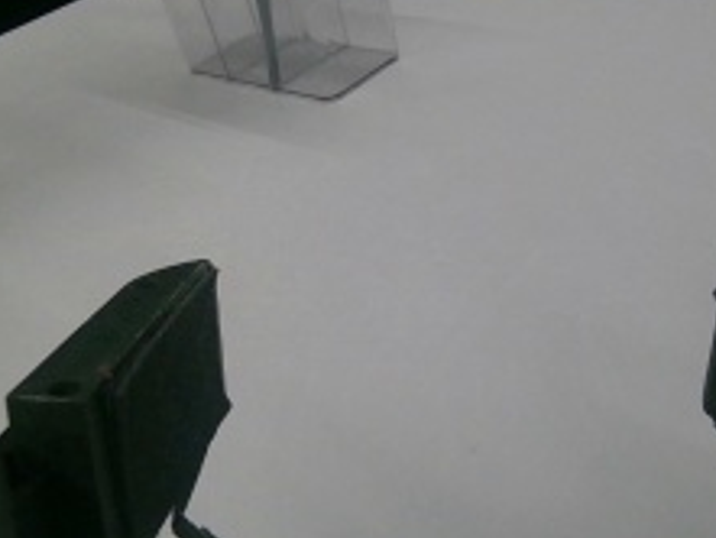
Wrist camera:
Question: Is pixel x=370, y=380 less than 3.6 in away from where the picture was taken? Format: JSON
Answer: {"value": false}

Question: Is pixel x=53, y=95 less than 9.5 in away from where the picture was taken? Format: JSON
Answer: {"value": false}

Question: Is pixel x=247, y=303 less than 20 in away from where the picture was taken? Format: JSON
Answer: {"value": true}

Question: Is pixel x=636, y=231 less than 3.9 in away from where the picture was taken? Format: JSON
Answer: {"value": false}

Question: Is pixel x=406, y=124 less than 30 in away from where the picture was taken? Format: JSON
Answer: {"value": true}

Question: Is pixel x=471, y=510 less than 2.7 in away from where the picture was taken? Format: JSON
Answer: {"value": false}

